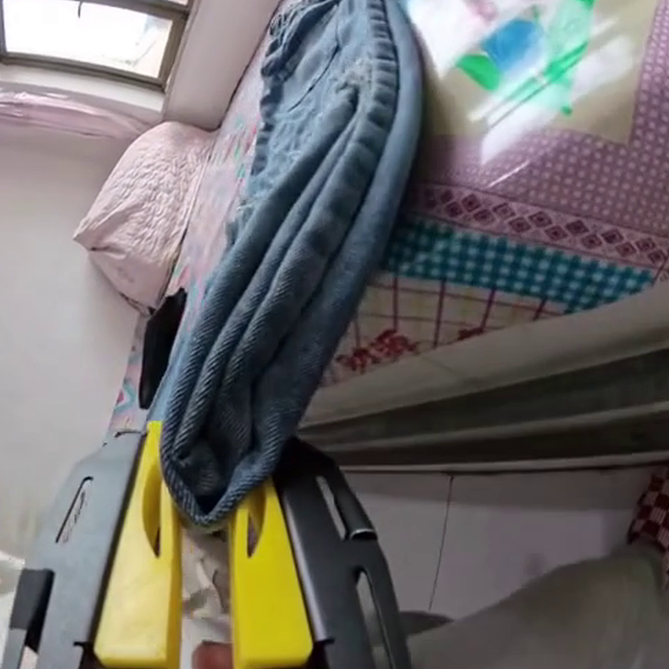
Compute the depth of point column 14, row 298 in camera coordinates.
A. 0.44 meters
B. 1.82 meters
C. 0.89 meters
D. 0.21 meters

B.

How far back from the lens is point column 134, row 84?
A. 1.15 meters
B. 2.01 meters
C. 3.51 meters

B.

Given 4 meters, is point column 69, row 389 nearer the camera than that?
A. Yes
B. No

A.

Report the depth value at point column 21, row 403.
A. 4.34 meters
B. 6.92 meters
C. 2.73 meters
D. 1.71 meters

D.

